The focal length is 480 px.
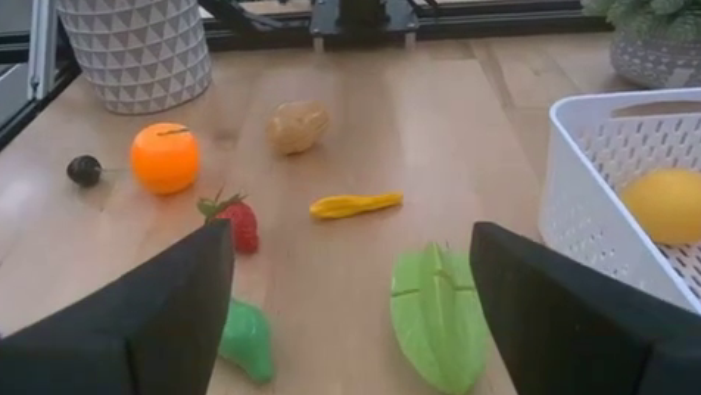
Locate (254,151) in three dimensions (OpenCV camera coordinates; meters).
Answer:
(-0.083, -0.040, 0.406)

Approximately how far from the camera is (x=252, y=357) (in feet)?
0.785

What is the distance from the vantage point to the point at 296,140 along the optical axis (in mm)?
385

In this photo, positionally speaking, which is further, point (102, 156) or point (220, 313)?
point (102, 156)

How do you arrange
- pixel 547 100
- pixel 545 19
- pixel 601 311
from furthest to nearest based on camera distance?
pixel 545 19, pixel 547 100, pixel 601 311

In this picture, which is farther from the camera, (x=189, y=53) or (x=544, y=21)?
(x=544, y=21)

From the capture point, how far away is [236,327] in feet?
0.788

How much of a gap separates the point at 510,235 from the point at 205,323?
63 mm

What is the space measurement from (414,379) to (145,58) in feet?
1.183

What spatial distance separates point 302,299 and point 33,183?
266mm

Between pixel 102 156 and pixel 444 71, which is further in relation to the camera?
pixel 444 71

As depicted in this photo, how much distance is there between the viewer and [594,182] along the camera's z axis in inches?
9.02

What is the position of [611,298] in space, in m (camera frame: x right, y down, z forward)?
(0.039, 0.015, 0.077)

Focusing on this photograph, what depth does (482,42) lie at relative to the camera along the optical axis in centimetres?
56.4

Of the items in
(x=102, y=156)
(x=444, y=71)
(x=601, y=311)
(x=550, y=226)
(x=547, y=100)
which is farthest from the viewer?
(x=444, y=71)

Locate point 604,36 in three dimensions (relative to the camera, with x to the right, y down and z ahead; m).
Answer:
(0.285, -0.183, 0.558)

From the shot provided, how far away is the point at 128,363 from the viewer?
5.4 centimetres

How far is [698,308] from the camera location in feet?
0.568

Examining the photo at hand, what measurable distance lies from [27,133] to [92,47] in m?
0.114

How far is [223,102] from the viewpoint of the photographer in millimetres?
476

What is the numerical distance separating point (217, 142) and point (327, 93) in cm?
12.7

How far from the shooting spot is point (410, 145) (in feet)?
1.333

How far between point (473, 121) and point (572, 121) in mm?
147
